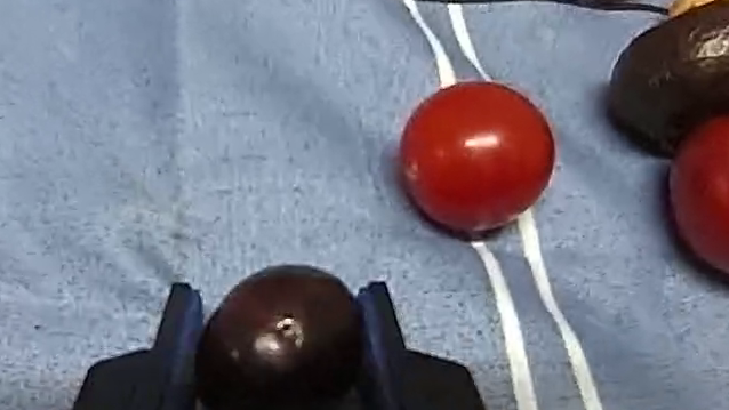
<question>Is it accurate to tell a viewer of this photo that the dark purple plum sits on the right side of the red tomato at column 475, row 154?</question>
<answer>No.</answer>
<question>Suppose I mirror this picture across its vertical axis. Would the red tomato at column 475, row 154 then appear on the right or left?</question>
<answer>Left.</answer>
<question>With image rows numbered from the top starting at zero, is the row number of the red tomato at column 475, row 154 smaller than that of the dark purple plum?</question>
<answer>Yes.</answer>
